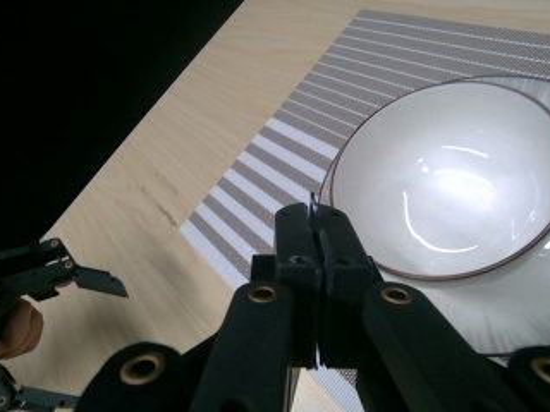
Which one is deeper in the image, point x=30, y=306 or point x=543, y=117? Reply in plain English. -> It's point x=30, y=306.
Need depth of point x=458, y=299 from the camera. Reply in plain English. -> It's roughly 0.219 metres from the lens.
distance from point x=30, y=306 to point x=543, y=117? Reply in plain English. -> About 0.363 metres, straight-line.
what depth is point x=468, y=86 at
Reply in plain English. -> Roughly 0.202 metres from the viewpoint.
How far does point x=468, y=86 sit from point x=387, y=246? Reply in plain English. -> I get 0.098 metres.
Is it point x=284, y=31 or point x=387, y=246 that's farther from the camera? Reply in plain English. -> It's point x=284, y=31.
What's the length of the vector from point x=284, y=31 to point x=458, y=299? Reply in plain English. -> Estimated: 0.357 metres.
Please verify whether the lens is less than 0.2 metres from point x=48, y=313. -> No
